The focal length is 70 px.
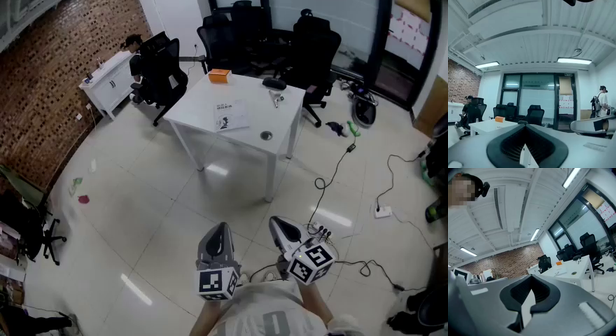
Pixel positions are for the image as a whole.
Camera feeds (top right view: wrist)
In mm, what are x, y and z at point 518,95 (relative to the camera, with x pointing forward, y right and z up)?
(2902, -613, -533)

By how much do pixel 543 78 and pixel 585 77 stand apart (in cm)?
188.8

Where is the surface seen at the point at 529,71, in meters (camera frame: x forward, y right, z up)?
(3.148, -0.121, 0.589)

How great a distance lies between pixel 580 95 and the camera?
2.359 m

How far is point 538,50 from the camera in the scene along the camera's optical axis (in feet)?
7.343

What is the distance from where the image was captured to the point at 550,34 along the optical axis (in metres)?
1.611

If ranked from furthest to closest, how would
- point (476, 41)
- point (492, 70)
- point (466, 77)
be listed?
point (492, 70)
point (466, 77)
point (476, 41)

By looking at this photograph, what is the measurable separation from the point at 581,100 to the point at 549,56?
210.6 centimetres

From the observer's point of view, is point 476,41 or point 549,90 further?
point 549,90

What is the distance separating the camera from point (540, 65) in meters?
2.849

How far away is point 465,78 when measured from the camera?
215.4 cm

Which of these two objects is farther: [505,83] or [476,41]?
[505,83]

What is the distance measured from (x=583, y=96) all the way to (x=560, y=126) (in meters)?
1.516

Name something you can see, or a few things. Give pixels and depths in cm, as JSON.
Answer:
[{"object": "table", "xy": [490, 126], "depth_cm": 66.0}]

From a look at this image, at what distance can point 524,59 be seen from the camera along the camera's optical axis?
8.926ft

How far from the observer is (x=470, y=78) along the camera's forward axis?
2.469m

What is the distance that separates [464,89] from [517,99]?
8.250 ft

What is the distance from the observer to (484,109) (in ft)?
4.484
